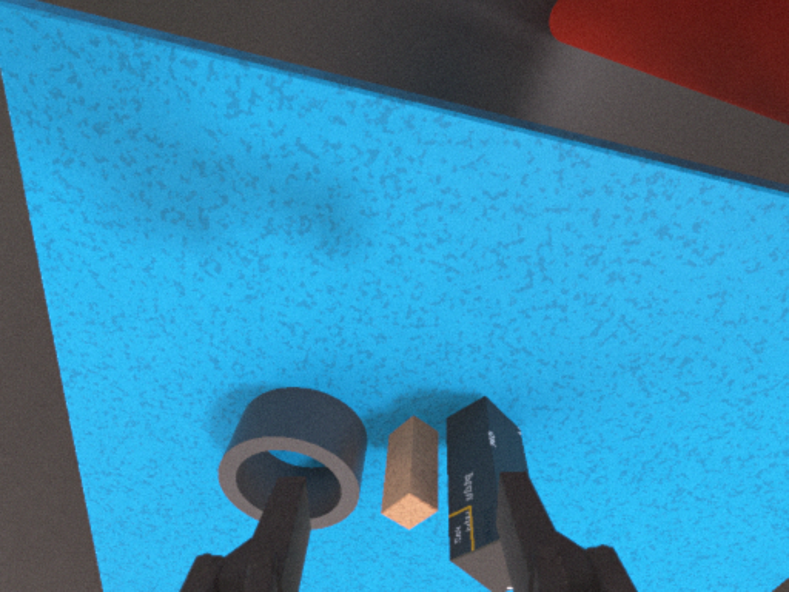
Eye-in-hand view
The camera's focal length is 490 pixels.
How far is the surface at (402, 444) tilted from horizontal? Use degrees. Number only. 90
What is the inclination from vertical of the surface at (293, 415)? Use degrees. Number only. 0
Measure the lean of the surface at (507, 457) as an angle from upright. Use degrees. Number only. 0
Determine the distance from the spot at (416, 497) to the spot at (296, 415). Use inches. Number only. 3.8
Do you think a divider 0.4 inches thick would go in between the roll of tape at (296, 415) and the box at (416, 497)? yes
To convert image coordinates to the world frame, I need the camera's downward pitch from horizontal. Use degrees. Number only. 58
